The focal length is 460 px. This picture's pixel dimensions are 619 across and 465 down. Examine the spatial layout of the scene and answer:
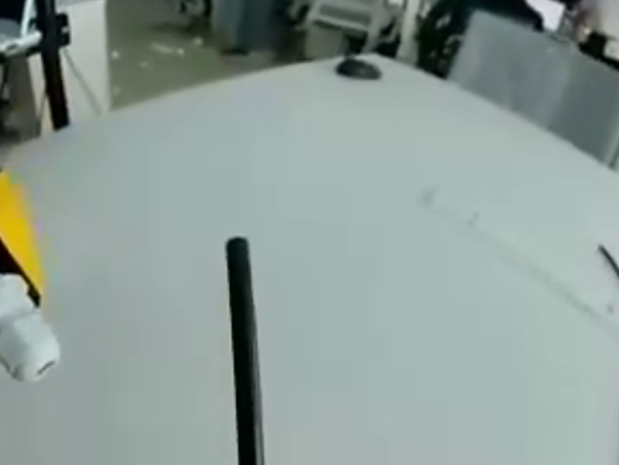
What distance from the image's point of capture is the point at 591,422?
1.049 ft

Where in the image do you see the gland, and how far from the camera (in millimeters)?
(18, 336), 107 millimeters

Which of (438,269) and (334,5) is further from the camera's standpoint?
(334,5)

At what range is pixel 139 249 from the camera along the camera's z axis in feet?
1.305

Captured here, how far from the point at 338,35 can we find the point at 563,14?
169.9cm

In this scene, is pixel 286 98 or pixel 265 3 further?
pixel 265 3

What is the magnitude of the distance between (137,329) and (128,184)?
219 millimetres

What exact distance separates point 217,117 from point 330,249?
12.86 inches

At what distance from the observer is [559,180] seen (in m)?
0.724

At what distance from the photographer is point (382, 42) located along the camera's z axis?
2.867 metres

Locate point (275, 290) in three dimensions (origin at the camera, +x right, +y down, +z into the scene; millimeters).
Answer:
(-28, 49, 382)

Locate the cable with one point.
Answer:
[239, 377]

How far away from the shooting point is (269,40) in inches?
132.36

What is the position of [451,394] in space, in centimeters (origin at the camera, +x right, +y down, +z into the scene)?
(11.2, 11.9, 32.4)

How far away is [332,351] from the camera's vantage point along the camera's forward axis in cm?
34.0

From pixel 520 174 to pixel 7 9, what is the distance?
816mm

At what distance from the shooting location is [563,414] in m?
0.324

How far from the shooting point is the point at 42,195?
44.7 centimetres
